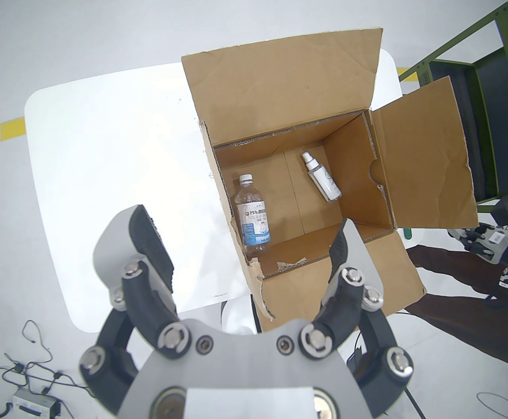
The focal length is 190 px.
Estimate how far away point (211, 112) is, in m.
0.272
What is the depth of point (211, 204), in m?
0.464
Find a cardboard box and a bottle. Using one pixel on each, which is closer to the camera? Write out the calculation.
Cardboard box: pixel (268, 102), depth ≈ 28.5 cm
Bottle: pixel (318, 173), depth ≈ 45.9 cm
Comparison: 28.5 < 45.9
Closer: cardboard box
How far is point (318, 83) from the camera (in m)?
0.288
